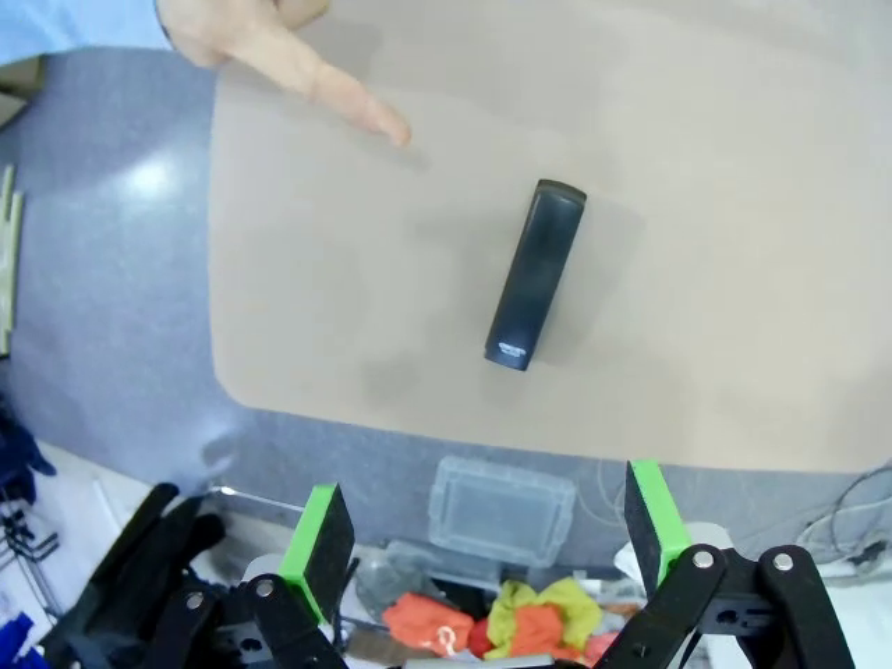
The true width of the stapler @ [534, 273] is 2.9 centimetres.
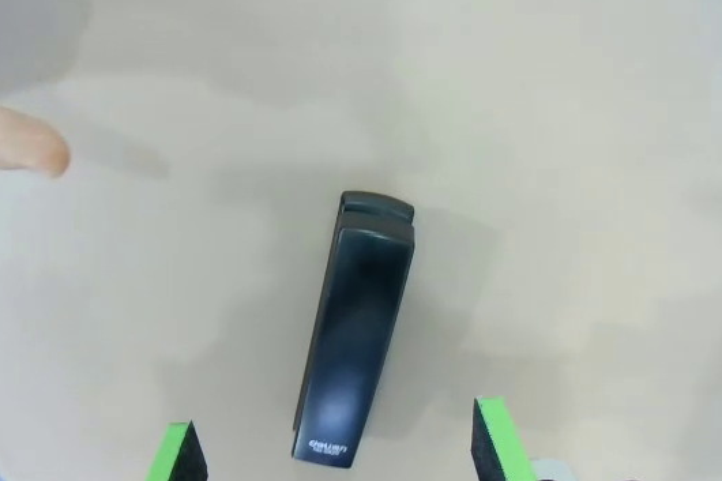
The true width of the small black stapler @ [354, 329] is 2.9 centimetres.
